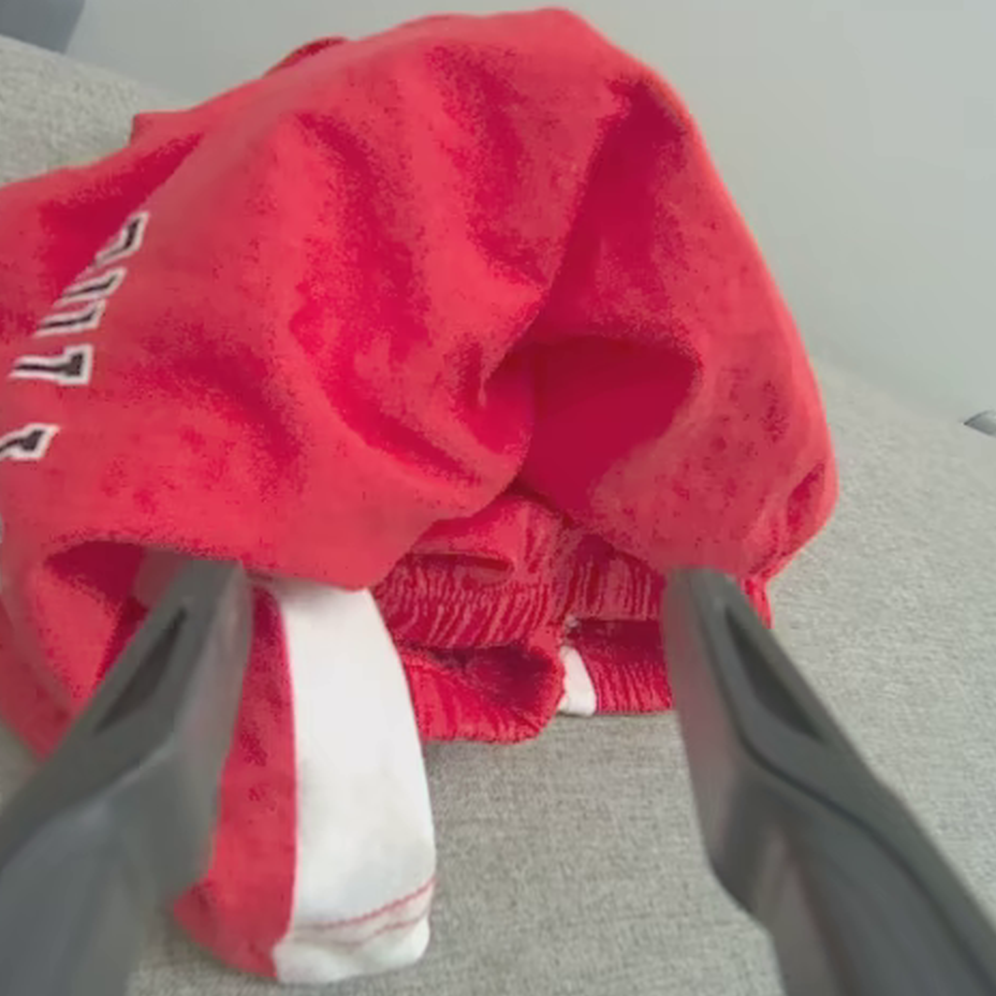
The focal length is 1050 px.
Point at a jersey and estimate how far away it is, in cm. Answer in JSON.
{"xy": [350, 340], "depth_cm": 13.2}
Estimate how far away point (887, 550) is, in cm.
36.6
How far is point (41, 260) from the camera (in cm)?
17.5
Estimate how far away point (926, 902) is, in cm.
7.0
